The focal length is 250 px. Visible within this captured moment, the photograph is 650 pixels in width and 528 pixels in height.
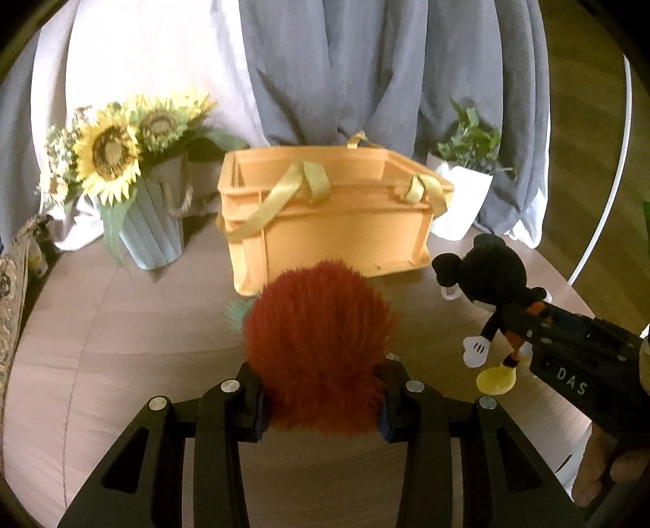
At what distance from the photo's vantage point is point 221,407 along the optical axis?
0.214 feet

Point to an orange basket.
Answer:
(341,228)

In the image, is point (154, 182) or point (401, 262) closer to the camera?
point (154, 182)

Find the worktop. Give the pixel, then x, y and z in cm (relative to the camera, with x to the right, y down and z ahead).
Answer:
(122,345), at (-24.4, 8.5, 22.4)

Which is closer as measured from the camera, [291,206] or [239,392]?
[239,392]

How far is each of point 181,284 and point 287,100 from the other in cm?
37.0

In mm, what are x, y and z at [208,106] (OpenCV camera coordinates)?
(-170, -255, 282)

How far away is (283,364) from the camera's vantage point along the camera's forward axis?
0.270ft

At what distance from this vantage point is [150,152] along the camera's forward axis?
7.58 inches

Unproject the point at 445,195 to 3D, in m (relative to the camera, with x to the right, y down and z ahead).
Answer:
(0.158, -0.103, 0.282)

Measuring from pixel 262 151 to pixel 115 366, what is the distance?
36.5cm

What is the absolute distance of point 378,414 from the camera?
0.076 m

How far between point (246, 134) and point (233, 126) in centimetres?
3.1

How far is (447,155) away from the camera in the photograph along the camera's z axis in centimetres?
35.0

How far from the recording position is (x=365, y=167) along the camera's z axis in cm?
40.8

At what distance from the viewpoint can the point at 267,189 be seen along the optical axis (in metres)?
0.214

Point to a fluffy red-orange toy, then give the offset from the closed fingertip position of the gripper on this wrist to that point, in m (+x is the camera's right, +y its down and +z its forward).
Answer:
(319, 345), offset (-0.001, -0.011, -0.048)

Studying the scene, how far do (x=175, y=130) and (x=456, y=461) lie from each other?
16.93 inches

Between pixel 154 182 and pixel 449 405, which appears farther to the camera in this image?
pixel 154 182

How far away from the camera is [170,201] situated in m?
0.283
